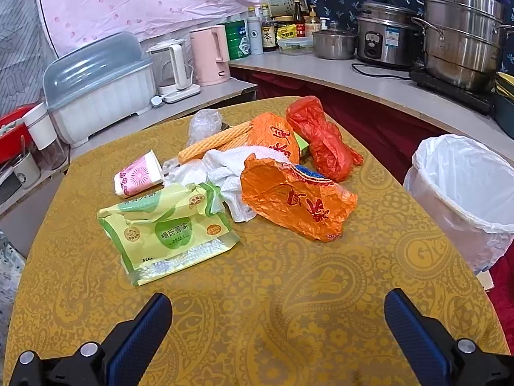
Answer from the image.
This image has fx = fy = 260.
In this image, the depth of the orange bag near (295, 197) is roughly 30 cm.
Of the orange packet near (271, 132) and the white bin near (472, 193), the one with the larger depth is the white bin.
Tip to tip, the orange bag near (295, 197) measures about 13 cm.
